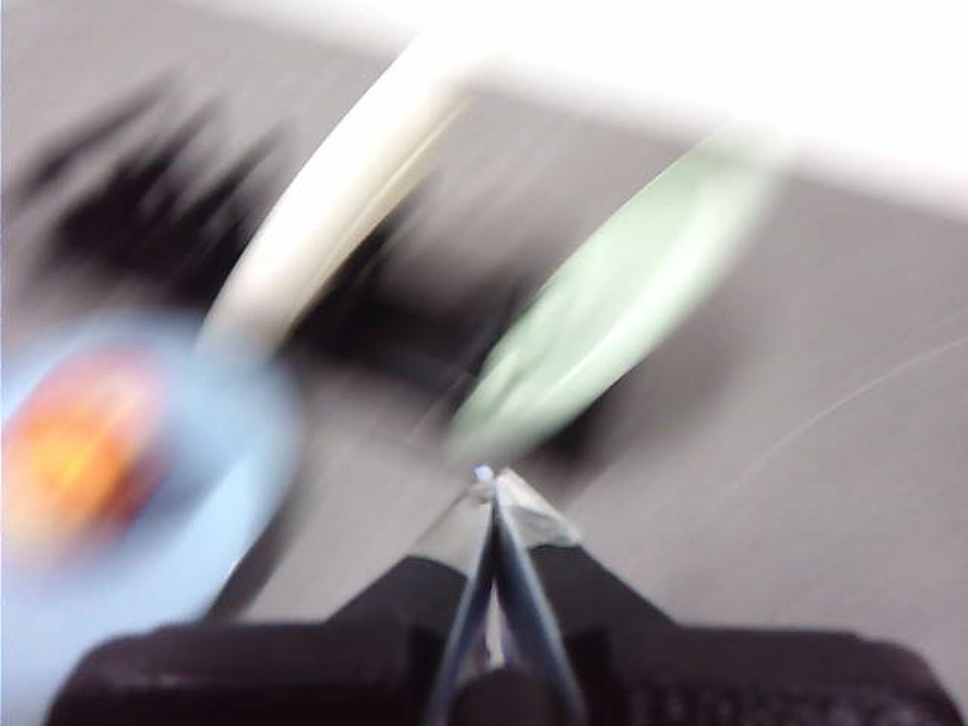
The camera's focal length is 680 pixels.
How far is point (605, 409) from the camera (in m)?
0.450
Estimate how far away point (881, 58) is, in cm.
64.7
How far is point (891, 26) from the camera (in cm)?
62.7
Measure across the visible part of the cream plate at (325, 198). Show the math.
Actual size ≈ 19.1 cm
Opposite edges: (220, 335), (457, 64)
Apparent size = √((457 - 220)² + (335 - 64)²) = 360 px
